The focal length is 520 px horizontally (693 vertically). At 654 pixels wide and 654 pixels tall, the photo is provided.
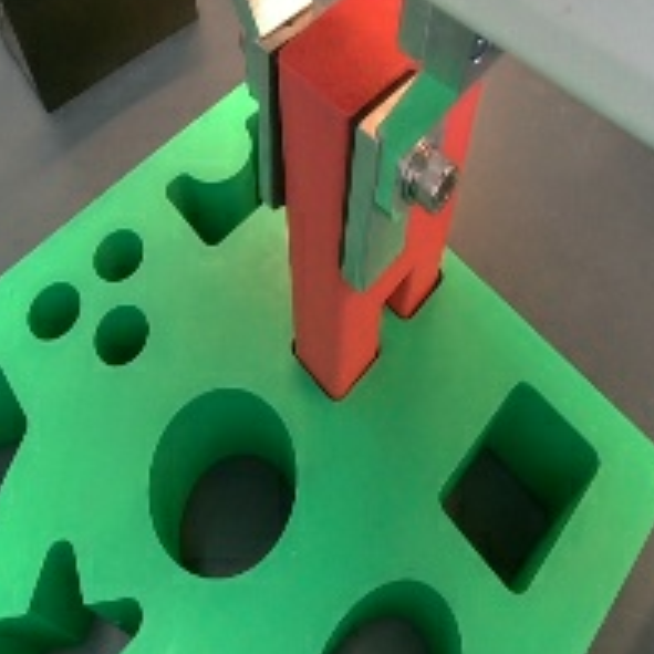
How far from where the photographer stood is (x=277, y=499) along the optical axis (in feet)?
0.75

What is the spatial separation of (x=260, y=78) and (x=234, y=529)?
0.492ft

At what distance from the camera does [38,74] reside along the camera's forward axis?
305 mm

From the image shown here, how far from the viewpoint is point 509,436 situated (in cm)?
22.7

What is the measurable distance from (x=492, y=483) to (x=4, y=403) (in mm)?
215

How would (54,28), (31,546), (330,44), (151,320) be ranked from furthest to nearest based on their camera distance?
1. (54,28)
2. (151,320)
3. (31,546)
4. (330,44)

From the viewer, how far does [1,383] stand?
206mm

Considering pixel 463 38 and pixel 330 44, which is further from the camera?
pixel 330 44

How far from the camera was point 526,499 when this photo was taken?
9.18 inches

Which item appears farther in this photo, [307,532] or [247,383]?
[247,383]

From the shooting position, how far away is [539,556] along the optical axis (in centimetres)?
19.2

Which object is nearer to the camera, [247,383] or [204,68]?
[247,383]

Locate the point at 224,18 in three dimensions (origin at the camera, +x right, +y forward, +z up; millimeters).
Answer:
(-75, 371, 168)

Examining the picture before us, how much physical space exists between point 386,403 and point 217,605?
8.0 centimetres

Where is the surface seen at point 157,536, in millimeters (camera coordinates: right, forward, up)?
(-59, 178, -55)

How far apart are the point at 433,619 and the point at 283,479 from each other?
0.08m

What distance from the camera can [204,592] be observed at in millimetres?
168

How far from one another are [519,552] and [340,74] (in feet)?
0.57

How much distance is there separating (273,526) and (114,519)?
0.07m

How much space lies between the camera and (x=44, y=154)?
31.3 centimetres

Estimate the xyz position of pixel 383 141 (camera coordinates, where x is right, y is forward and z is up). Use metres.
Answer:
(0.012, 0.110, 0.029)

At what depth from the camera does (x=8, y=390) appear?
209 mm

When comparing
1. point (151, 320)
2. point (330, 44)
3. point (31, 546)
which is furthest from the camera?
point (151, 320)
